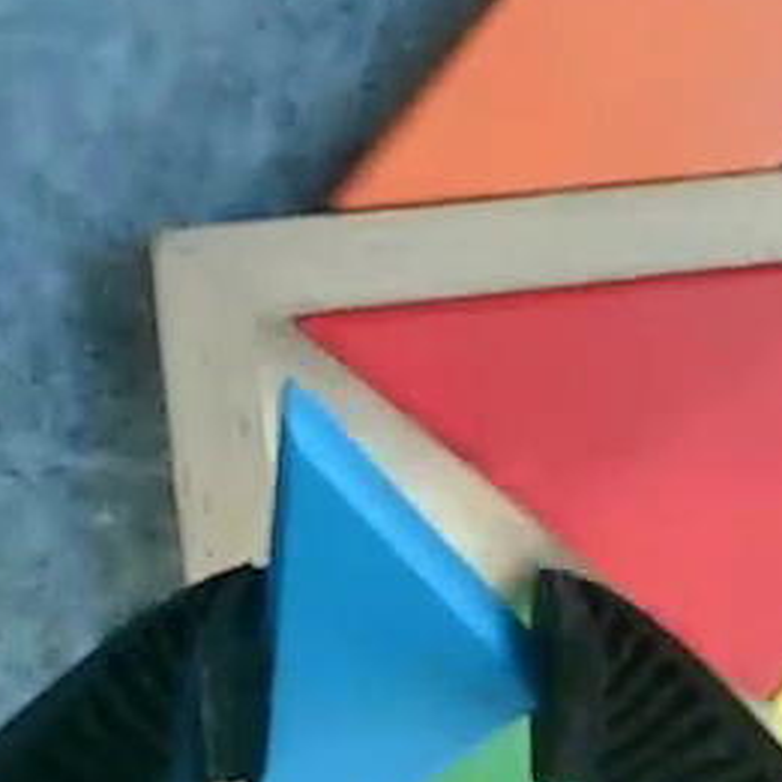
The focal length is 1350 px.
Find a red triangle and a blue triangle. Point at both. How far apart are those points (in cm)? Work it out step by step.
Red triangle: pixel (732, 438), depth ≈ 14.2 cm
Blue triangle: pixel (399, 648), depth ≈ 11.6 cm
Difference across the image ≈ 3.8 cm
Depth difference = 14.2 − 11.6 = 2.6 cm
Distance = √(difference across the image² + depth difference²) = √(3.8² + 2.6²) = 4.6 cm
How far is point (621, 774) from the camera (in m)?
0.097
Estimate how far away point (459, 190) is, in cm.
13.2
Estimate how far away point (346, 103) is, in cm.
13.5
